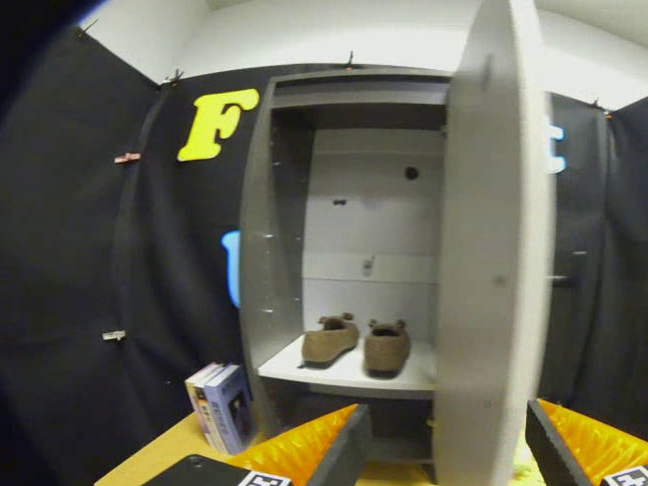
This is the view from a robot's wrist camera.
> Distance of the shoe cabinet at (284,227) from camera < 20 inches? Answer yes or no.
no
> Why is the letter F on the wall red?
It isn't red; the F is yellow.
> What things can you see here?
There is an open grey cabinet with a pair of brown slippers, some books, coloured letters on black wall coverings, and orange gripper fingers.
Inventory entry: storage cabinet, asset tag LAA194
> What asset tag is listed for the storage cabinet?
The storage cabinet's asset tag is LAA194.
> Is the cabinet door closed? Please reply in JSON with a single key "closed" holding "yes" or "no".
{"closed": "no"}
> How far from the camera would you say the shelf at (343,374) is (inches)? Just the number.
21.9
